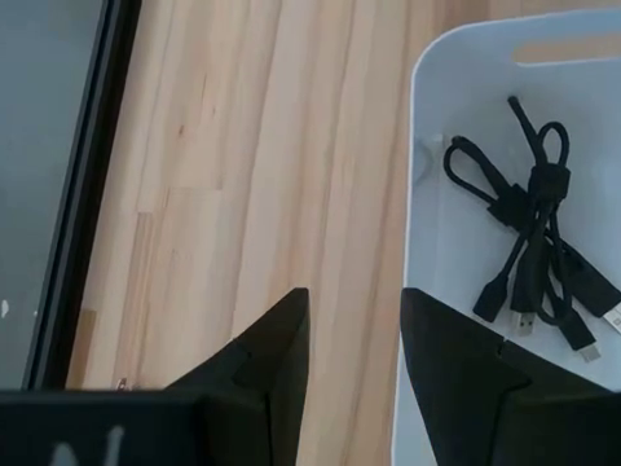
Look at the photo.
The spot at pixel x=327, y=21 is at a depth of 0.29 m.
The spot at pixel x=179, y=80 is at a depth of 0.32 m.
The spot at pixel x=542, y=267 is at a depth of 0.20 m.
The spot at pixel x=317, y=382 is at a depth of 0.25 m.
